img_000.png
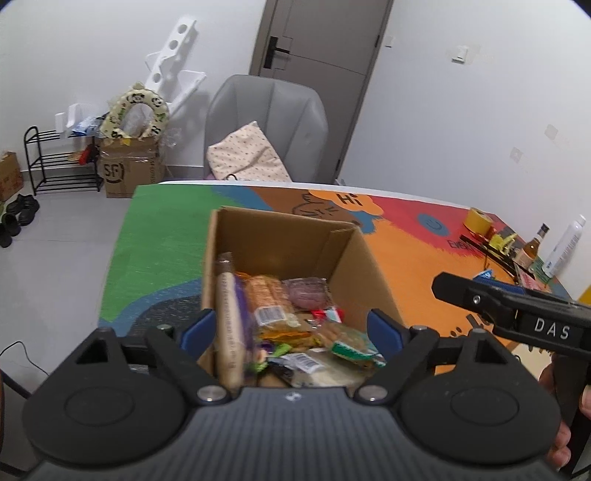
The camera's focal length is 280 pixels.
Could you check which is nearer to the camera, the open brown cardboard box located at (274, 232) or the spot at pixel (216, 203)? open brown cardboard box located at (274, 232)
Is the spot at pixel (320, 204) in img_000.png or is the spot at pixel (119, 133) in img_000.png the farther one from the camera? spot at pixel (119, 133) in img_000.png
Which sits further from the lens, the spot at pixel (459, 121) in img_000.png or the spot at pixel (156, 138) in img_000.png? spot at pixel (156, 138) in img_000.png
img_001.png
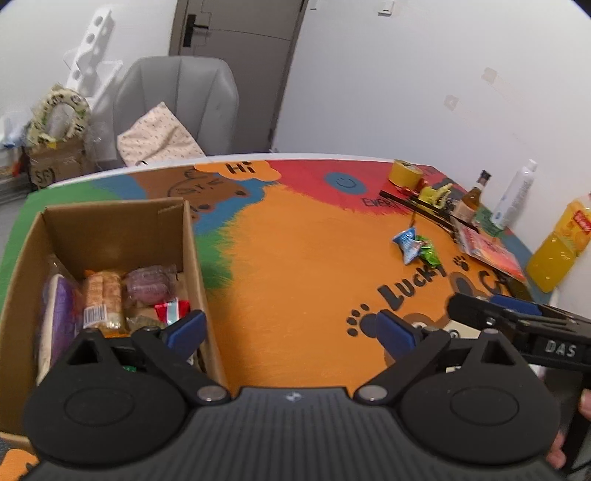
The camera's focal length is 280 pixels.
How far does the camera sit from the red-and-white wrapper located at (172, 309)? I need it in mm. 238
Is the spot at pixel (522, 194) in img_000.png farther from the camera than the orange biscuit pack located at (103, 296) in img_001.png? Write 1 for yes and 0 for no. 1
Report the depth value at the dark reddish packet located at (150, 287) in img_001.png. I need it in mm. 241
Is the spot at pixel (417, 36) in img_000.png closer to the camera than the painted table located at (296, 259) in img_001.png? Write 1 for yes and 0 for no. 0
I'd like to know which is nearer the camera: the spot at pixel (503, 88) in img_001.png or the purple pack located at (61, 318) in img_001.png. purple pack located at (61, 318) in img_001.png
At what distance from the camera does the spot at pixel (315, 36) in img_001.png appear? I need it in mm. 1410
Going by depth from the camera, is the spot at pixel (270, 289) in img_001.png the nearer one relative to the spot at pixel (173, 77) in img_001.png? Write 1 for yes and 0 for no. 1
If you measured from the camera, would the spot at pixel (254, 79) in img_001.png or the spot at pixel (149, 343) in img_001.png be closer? spot at pixel (149, 343) in img_001.png
